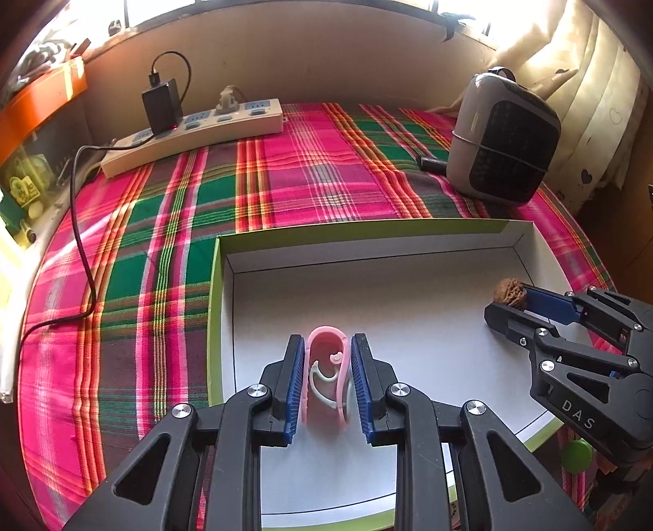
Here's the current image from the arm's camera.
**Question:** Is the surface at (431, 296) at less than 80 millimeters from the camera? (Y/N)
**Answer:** N

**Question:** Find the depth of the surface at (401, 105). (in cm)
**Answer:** 38.0 centimeters

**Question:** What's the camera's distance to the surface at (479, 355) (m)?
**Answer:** 0.132 meters

